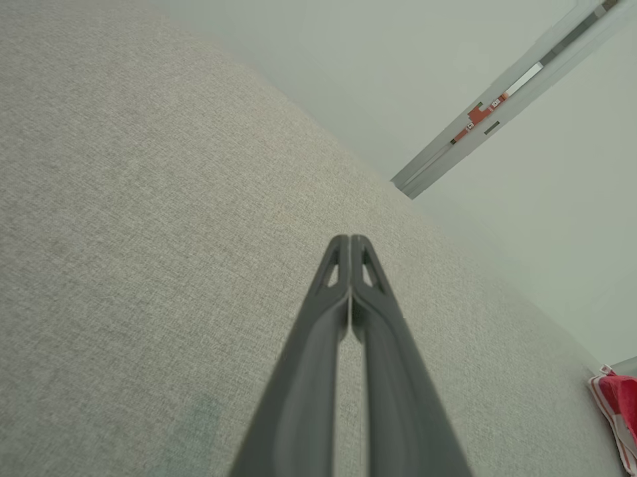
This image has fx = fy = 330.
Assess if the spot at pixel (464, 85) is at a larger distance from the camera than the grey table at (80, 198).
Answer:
Yes.
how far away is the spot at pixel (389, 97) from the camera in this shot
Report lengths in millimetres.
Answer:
673 millimetres.
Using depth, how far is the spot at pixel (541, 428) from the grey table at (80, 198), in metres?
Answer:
0.447 metres.
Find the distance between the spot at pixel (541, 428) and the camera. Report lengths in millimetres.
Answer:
320 millimetres.
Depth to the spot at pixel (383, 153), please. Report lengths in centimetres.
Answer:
75.4 centimetres.
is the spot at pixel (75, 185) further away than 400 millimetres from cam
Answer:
No.
